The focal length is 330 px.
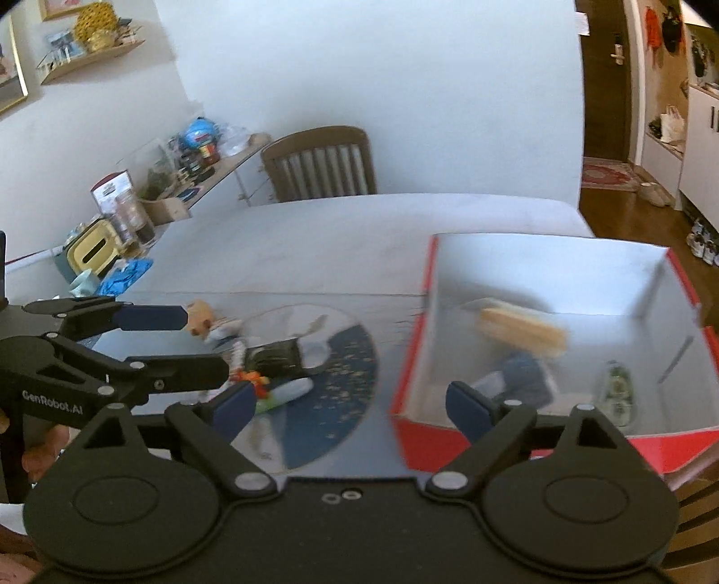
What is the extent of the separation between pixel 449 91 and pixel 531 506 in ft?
4.109

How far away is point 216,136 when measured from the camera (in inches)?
47.08

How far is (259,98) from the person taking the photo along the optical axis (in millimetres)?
1132

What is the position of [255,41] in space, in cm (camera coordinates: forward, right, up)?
(94.6, -37.7, 102.6)

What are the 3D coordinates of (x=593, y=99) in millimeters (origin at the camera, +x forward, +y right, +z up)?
(1735, 1907, 1642)

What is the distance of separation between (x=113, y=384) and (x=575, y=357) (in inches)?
14.82

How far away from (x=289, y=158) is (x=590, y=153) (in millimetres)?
2498

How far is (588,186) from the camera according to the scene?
1.850m

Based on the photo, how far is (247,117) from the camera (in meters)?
1.201

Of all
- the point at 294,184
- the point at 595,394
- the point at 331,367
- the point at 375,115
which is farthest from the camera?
the point at 294,184

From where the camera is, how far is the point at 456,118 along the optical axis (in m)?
1.030

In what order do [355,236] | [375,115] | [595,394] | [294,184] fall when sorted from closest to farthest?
[595,394]
[355,236]
[375,115]
[294,184]

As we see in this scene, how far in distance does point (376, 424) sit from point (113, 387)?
10.07 inches

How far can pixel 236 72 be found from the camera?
1.055m

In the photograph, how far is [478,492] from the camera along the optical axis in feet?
0.181

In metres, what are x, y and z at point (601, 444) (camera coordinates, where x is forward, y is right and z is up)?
(0.065, 0.066, -0.037)

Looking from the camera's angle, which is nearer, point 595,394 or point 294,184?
point 595,394

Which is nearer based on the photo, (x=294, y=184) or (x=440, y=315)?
(x=440, y=315)

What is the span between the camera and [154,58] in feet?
3.013

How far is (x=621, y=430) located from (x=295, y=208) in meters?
0.686

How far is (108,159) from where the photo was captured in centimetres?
86.5

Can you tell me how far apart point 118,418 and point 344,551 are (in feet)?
0.216

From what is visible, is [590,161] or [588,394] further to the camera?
[590,161]
